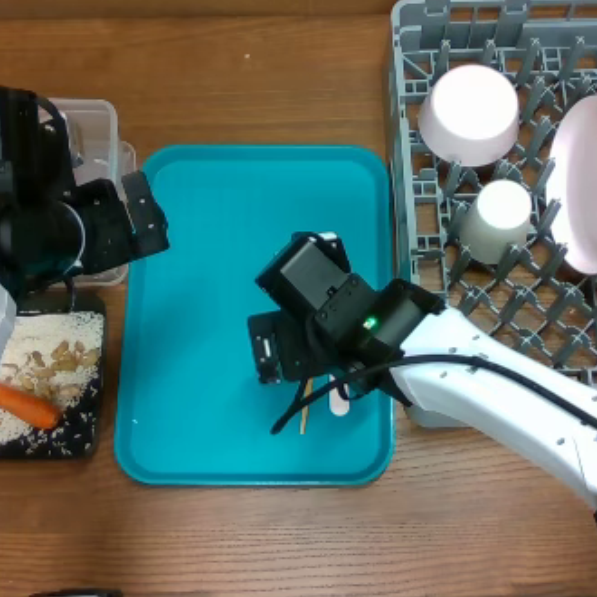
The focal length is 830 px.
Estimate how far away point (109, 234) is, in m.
0.645
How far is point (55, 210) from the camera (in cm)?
60.0
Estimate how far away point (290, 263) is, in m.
0.630
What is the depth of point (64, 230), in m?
0.599
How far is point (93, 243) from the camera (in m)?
0.644
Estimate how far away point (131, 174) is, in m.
0.666
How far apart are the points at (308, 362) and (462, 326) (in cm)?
23.1
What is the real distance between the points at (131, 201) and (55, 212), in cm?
7.7
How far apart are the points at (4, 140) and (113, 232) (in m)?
0.129
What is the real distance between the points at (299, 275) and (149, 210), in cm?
13.4
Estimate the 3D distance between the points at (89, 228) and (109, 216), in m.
0.018
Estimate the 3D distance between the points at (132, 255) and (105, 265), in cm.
2.4
